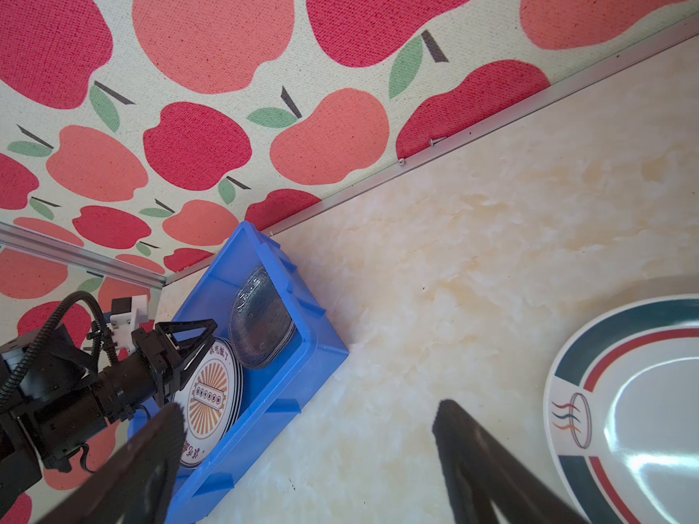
What is the depth of the green-rimmed plate near [634, 386] relative to the blue plastic bin near [282, 386], as seen from the camera: closer or farther? Format: JSON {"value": "closer"}
The blue plastic bin near [282, 386] is where the green-rimmed plate near [634, 386] has to end up. Which way does it move, left or right? Format: JSON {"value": "left"}
